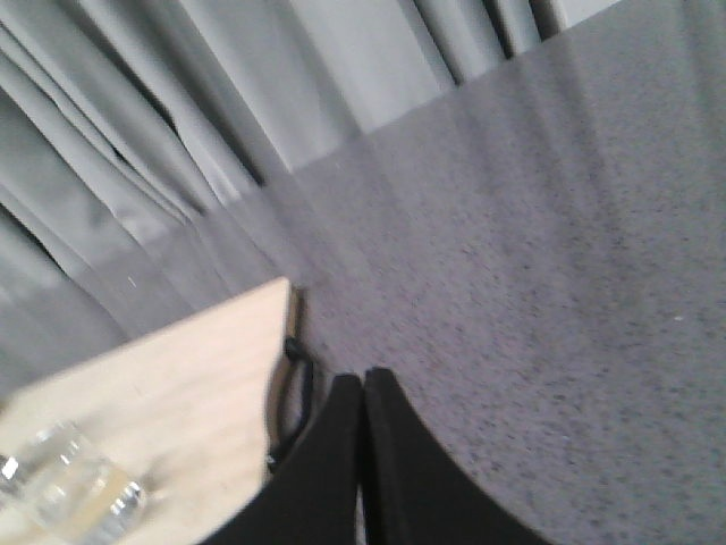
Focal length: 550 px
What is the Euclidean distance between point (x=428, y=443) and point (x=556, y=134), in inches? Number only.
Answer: 17.3
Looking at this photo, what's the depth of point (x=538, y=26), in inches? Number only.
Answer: 27.2
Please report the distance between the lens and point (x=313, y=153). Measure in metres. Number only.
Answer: 0.745
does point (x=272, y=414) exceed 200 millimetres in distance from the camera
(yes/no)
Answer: Yes
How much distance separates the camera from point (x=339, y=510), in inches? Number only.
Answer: 2.7
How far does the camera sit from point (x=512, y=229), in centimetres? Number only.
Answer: 39.4
